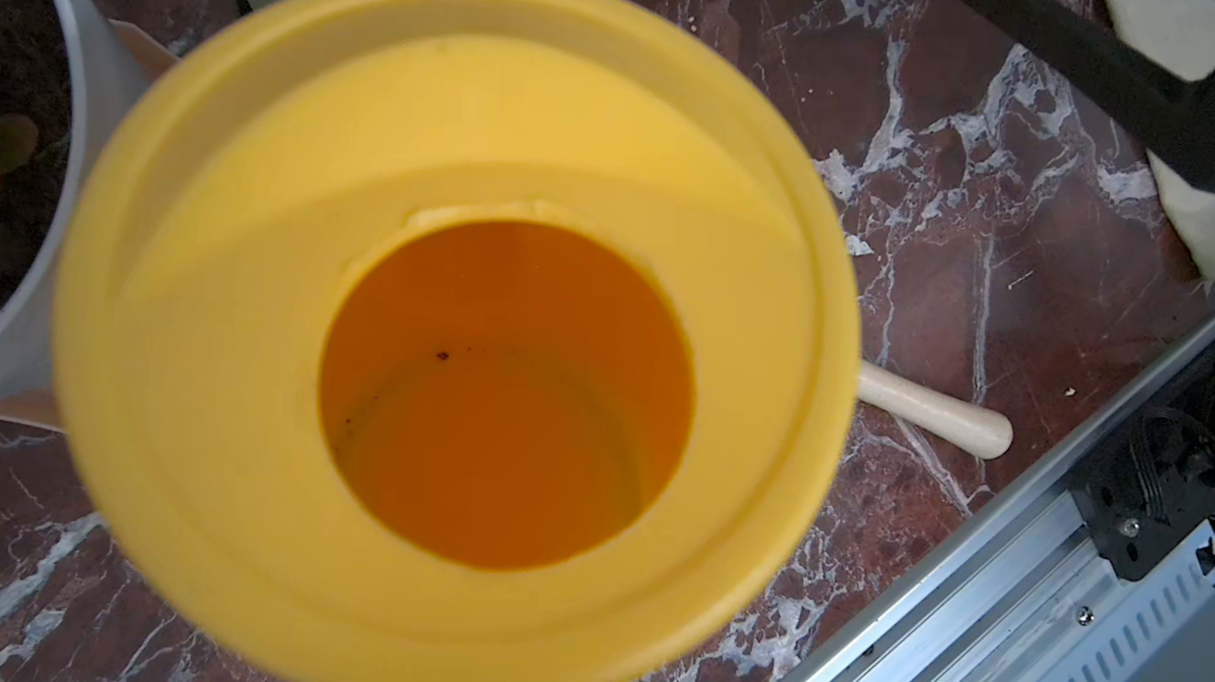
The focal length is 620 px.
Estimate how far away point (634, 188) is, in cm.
7.1
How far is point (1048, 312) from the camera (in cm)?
33.1
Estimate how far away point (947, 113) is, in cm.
31.2
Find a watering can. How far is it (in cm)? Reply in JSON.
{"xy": [549, 165], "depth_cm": 7.0}
